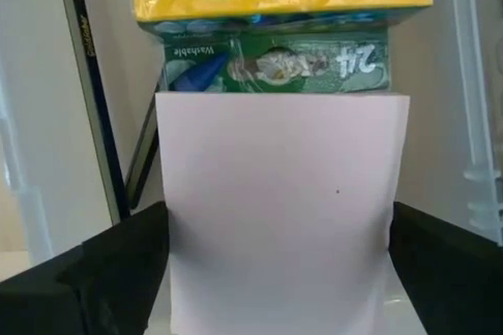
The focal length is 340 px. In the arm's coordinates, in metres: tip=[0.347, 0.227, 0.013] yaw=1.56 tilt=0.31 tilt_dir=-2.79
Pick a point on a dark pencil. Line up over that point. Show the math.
Dark pencil: at (90, 84)
Spot straight below the gripper: (282, 213)
Offset right in the picture ~ -0.066 m
Offset up in the picture ~ 0.043 m
Picture right, in the arm's axes = (cos(yaw), sin(yaw)) = (cos(1.56), sin(1.56)) = (0.011, 1.000)
Picture up, in the arm's axes = (-sin(yaw), cos(yaw)) = (-1.000, 0.011)
Move = offset right * picture right + offset up * picture up = -0.066 * (0.011, 1.000) + 0.043 * (-1.000, 0.011) = (-0.044, -0.066) m
Goal = tip + move = (0.347, 0.227) + (-0.044, -0.066) = (0.303, 0.161) m
Distance to move = sqrt((-0.044)**2 + (-0.066)**2) = 0.079 m
Already lined up (within 0.02 m)? 0.079 >= 0.02, so no
